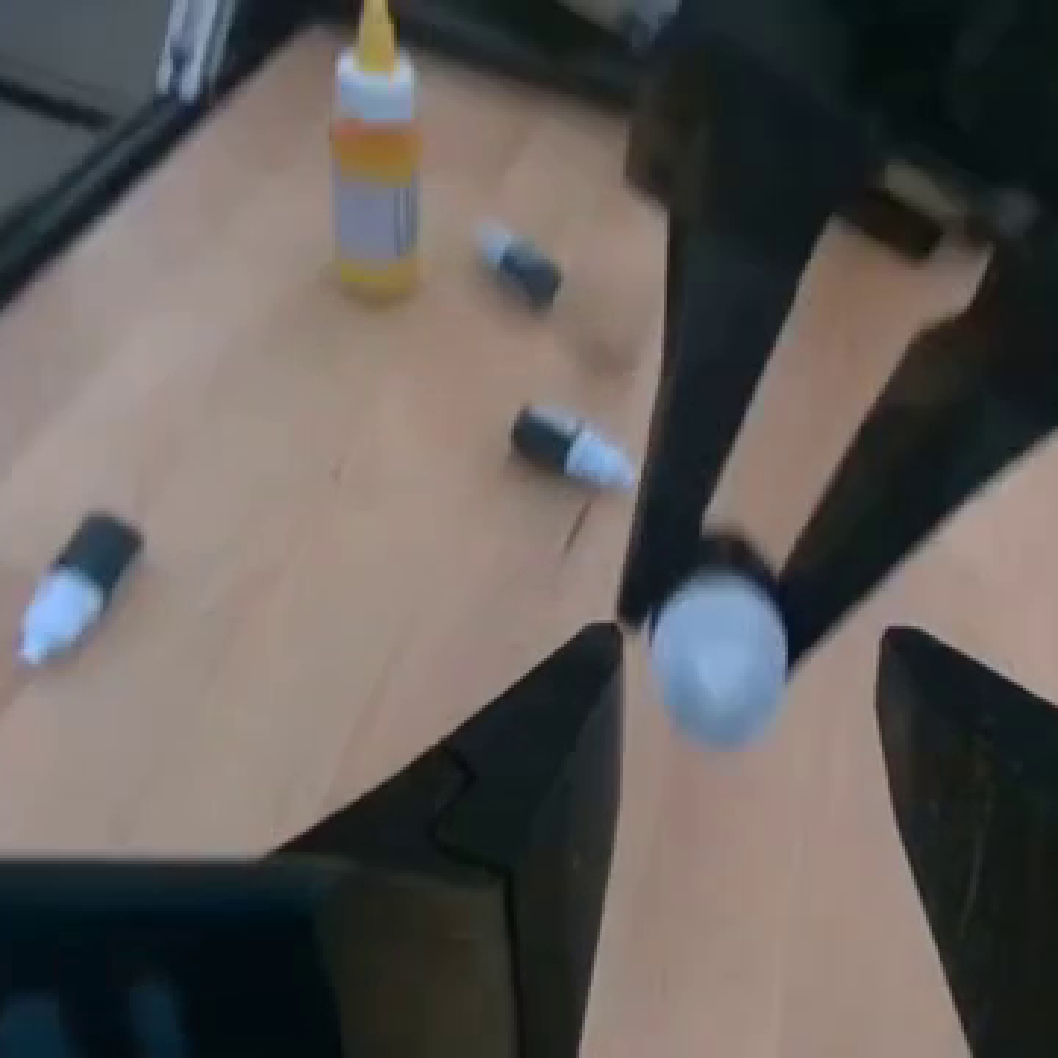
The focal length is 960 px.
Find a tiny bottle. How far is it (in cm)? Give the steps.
Position in the image: (371, 130)
Edges: (333, 149), (418, 149)
Size in the image = 418 - 333 = 85 px
Physical size ~ 3.1 cm
Distance = focal length * physical size / size in the image = 960 * 3.1 / 85 = 35.0 cm
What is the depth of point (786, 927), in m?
0.283
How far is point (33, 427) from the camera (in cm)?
32.8
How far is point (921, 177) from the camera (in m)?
0.146
